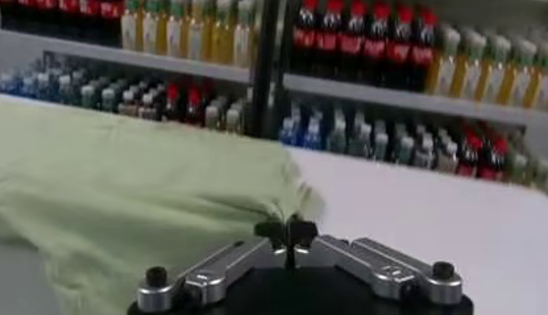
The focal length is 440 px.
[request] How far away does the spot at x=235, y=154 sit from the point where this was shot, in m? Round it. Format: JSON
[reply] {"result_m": 0.59}
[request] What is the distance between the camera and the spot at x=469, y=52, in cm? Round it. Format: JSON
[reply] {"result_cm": 124}
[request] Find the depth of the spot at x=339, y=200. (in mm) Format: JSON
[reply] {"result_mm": 522}
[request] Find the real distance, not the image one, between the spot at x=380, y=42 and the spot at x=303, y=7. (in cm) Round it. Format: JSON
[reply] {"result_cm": 25}
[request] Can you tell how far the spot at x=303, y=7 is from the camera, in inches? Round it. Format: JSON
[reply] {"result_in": 49}
